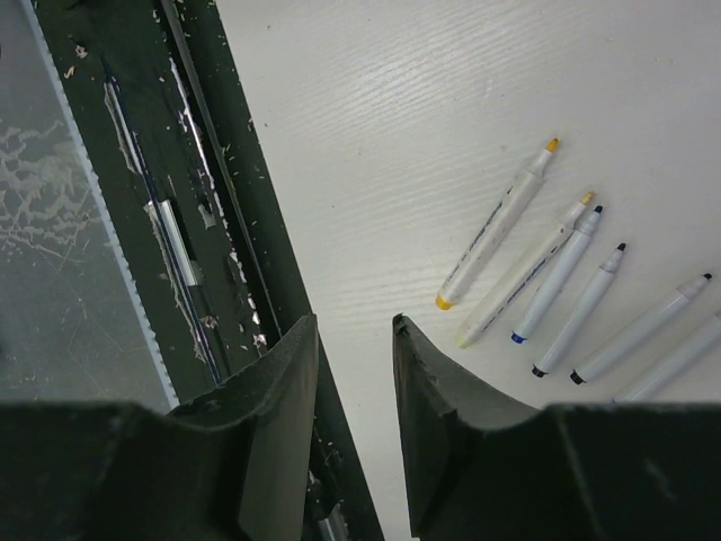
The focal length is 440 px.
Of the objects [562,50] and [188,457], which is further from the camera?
[562,50]

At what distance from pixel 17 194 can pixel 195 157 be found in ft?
0.725

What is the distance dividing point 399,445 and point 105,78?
35.2cm

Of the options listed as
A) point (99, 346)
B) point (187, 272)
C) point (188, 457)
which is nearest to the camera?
point (188, 457)

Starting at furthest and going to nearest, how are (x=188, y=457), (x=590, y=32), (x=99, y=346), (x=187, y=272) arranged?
1. (x=99, y=346)
2. (x=187, y=272)
3. (x=590, y=32)
4. (x=188, y=457)

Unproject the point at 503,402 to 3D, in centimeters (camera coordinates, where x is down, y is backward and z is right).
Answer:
(2.3, -7.7, 2.5)

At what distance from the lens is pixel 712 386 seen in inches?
8.84

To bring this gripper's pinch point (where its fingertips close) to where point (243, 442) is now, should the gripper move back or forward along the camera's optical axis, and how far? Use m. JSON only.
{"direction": "back", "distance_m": 0.095}

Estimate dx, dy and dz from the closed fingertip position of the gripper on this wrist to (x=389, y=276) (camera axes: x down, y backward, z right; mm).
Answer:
(-14, -133, 20)

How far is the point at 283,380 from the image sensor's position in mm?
91

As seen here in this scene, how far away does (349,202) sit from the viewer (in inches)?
11.13

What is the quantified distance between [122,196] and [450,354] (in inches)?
11.24

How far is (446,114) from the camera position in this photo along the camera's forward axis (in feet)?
0.809

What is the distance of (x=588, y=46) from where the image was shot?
0.213 m

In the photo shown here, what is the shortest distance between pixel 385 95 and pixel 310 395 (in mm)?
197

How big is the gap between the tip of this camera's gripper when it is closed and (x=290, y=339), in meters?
0.037

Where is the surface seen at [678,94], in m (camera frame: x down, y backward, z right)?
(-0.083, -0.203, 0.149)

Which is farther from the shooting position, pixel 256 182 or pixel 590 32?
pixel 256 182

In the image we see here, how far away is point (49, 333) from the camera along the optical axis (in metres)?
0.440

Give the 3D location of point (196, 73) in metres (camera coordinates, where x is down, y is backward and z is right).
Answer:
(-0.146, -0.322, -0.121)

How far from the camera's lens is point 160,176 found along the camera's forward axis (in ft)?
1.108

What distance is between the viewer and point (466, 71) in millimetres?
237

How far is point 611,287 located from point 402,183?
0.422 ft

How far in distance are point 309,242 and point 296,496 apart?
0.219 meters

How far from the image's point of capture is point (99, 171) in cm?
35.9

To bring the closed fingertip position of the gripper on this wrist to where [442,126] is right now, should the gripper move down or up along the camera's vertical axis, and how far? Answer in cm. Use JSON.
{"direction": "up", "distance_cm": 9.9}

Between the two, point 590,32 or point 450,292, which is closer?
point 590,32
